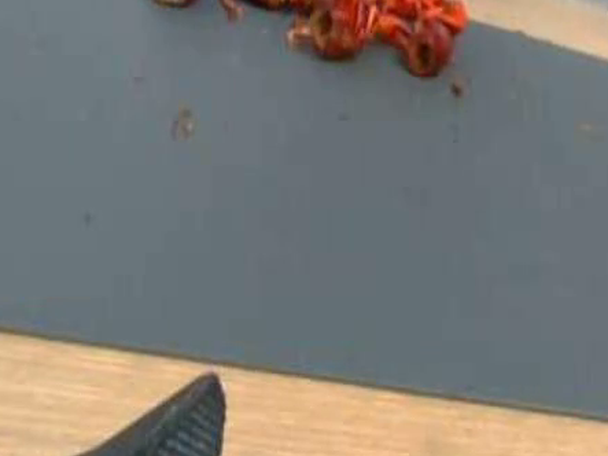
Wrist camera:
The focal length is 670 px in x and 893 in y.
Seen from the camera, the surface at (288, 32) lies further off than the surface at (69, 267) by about twenty centimetres.
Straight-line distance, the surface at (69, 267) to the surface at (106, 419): six centimetres.
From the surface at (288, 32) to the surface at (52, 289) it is twenty-four centimetres.
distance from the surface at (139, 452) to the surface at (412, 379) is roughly twelve centimetres
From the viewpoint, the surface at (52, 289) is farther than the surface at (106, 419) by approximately three centimetres.
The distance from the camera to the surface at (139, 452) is ten centimetres.
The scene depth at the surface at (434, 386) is twenty centimetres.
